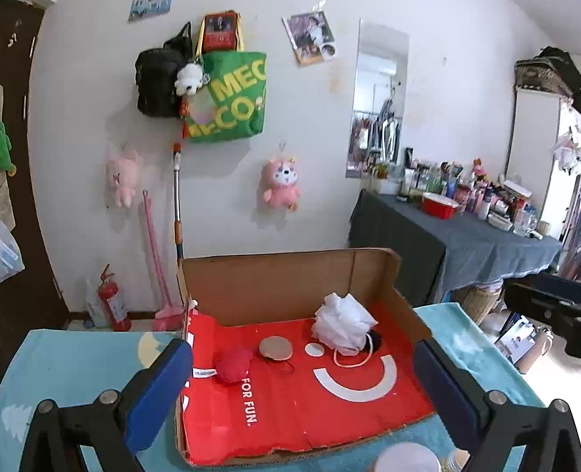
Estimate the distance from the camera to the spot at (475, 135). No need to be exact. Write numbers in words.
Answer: one hundred thirty-six centimetres
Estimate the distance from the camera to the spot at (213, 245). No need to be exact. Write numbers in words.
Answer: one hundred thirty-four centimetres
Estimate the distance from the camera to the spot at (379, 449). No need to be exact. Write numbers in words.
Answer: twenty-four centimetres
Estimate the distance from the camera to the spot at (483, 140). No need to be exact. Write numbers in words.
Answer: one hundred thirty-eight centimetres
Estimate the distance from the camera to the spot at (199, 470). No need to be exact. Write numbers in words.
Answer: twenty-one centimetres
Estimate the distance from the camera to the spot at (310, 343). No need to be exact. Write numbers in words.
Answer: forty-two centimetres
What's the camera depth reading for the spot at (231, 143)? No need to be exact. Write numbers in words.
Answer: one hundred sixteen centimetres
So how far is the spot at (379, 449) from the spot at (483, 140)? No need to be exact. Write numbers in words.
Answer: one hundred eighty-nine centimetres
